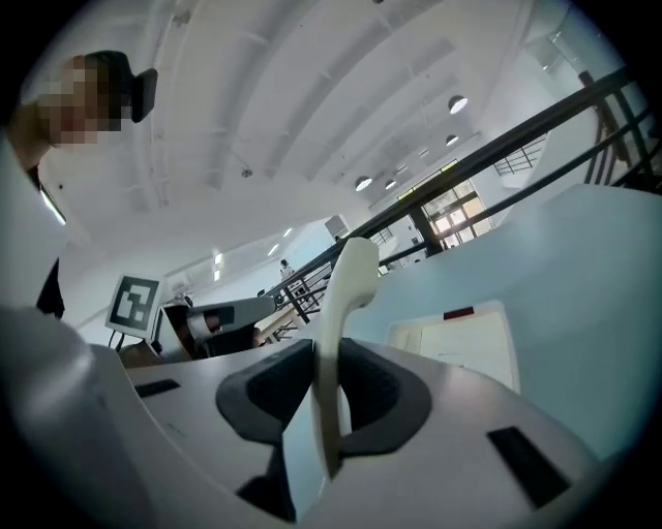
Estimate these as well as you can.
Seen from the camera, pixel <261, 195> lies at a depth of 3.91 m.
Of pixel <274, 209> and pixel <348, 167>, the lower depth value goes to pixel <274, 209>.
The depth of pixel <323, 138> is 3.67 m.
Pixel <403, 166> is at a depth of 5.44 m.
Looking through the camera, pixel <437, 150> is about 4.61 m away.
